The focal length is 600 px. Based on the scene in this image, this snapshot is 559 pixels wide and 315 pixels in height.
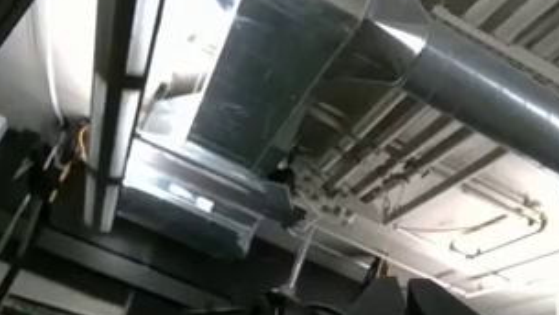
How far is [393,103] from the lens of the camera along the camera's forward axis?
276.4 centimetres

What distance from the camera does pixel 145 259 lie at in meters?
4.46

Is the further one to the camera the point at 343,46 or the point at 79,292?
the point at 79,292

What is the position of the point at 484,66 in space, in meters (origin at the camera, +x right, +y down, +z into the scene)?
(0.688, -0.305, 1.969)

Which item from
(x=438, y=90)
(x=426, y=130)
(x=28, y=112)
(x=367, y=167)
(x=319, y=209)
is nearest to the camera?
(x=438, y=90)

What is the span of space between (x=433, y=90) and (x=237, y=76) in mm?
810

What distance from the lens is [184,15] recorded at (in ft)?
8.32

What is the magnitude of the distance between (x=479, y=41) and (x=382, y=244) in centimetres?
192.2

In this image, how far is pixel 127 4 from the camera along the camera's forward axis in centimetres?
215.1

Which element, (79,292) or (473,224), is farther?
(79,292)

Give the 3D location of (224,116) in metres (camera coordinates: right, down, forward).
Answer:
(-0.233, -0.176, 2.715)

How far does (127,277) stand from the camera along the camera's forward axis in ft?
14.31

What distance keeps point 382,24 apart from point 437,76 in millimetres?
250

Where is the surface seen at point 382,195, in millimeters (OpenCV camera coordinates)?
(603, 219, 3463)

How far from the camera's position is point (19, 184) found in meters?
4.20

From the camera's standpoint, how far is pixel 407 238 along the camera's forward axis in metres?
3.66

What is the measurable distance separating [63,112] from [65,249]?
3.322 feet

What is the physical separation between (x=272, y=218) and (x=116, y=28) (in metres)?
2.03

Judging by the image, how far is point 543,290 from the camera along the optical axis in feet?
11.51

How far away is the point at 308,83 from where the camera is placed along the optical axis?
227.5 cm

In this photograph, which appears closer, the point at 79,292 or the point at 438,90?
the point at 438,90

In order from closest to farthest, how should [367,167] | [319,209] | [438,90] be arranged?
[438,90] < [367,167] < [319,209]

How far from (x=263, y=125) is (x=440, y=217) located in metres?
1.36
